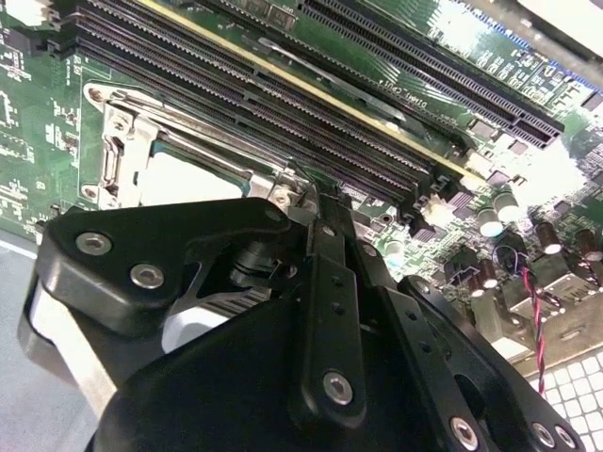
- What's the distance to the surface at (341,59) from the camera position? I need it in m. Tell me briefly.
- 0.120 m, roughly.
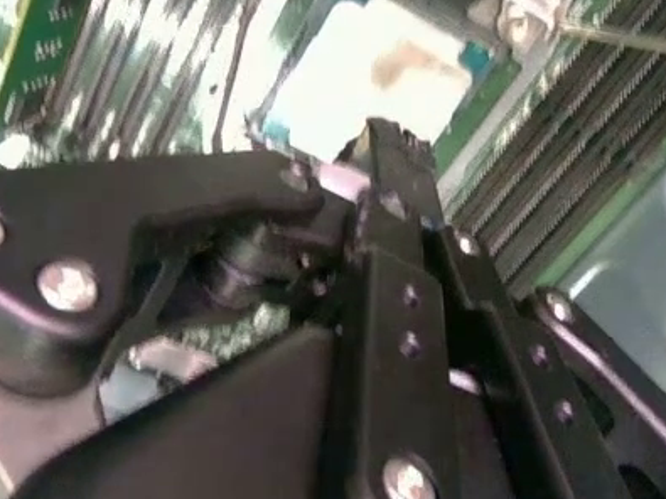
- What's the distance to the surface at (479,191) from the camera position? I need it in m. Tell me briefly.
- 0.205 m, roughly.
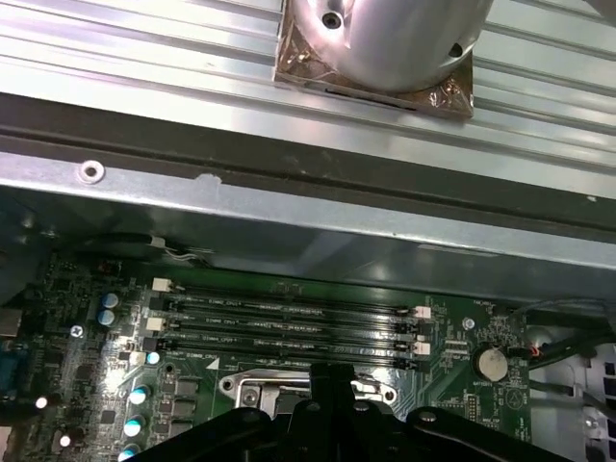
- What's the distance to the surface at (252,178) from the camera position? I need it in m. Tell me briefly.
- 0.081 m, roughly.
